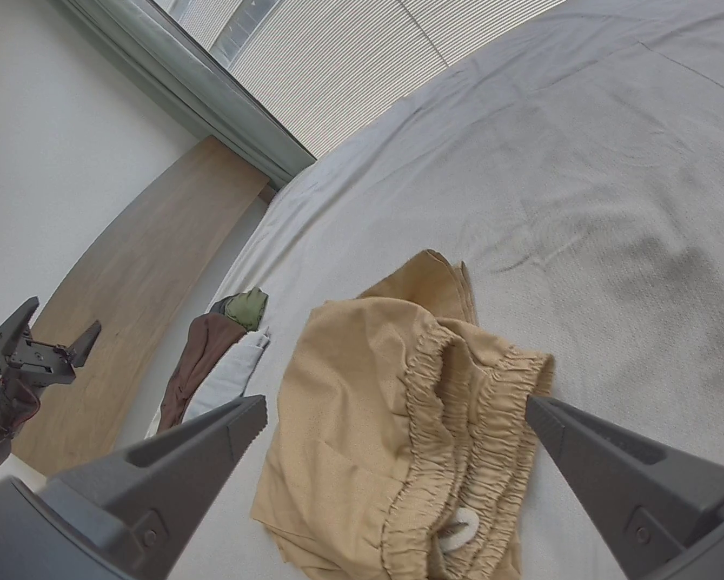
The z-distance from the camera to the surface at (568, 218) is 18 cm.
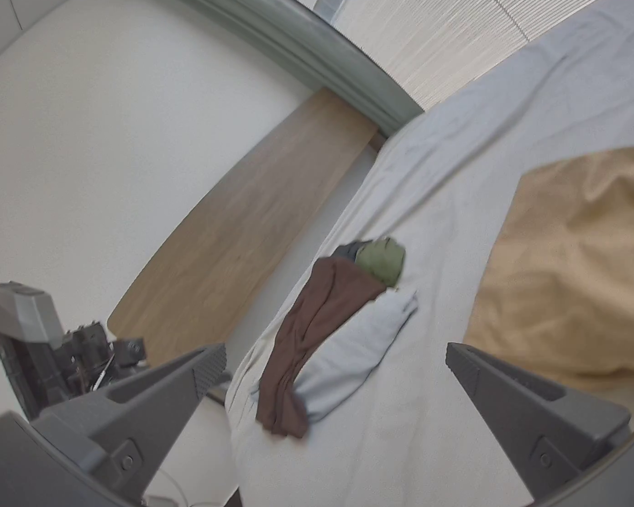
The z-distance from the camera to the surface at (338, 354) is 36 cm.
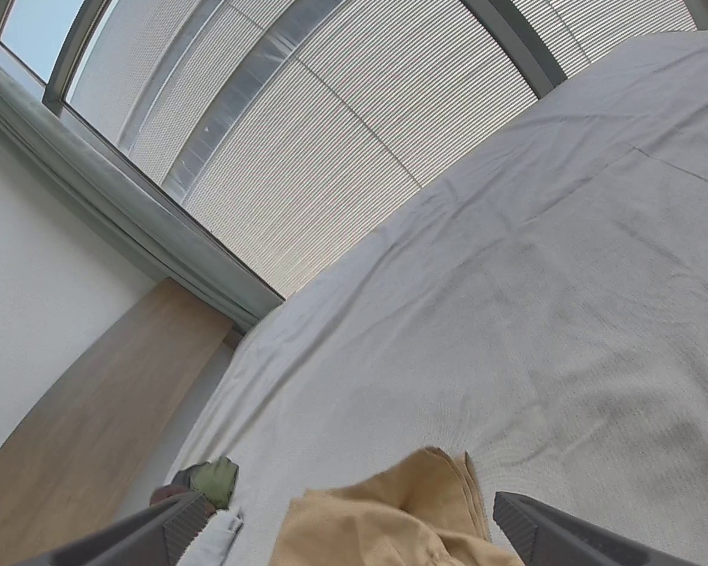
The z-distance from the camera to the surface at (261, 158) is 120 cm.
